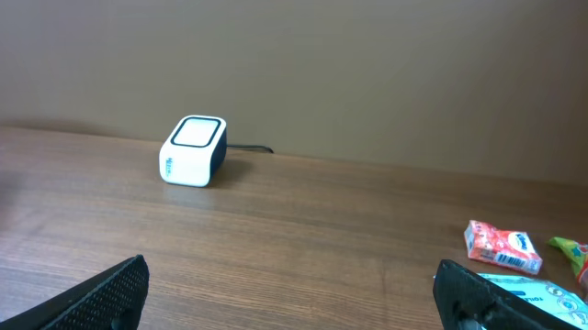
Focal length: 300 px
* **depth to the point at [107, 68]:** 24.6 inches.
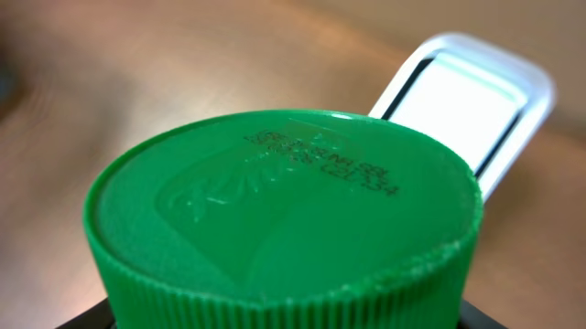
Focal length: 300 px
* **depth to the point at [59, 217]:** 10.6 inches.
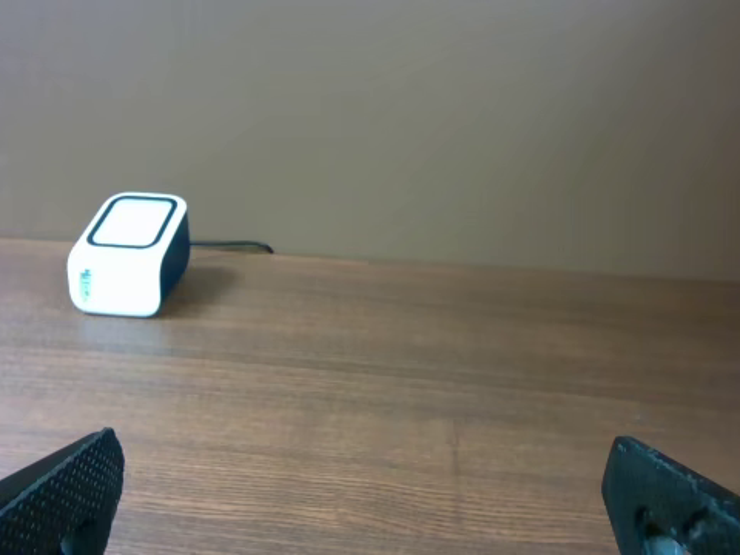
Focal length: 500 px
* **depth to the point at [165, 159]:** 23.6 inches.
